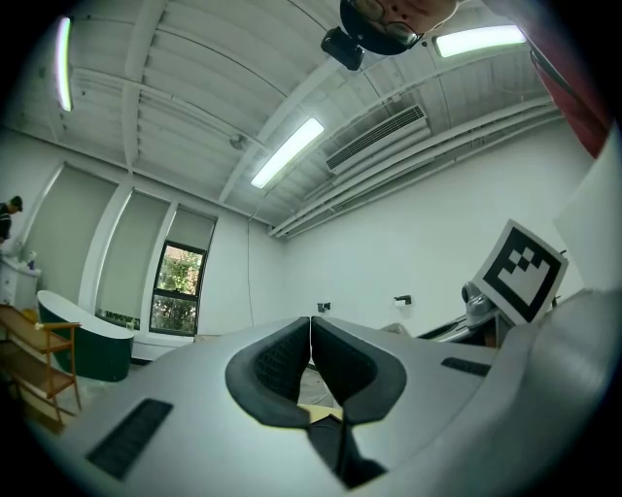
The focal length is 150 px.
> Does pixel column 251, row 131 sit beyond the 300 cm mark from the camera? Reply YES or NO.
NO.
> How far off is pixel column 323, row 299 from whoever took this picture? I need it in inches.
99.4 in.
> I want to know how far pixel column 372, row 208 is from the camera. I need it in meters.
2.302 m.
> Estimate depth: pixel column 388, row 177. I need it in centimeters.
181.7 cm.
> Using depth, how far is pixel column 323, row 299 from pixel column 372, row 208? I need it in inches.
70.8 in.
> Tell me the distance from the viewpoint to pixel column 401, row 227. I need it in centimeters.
188.8 cm.
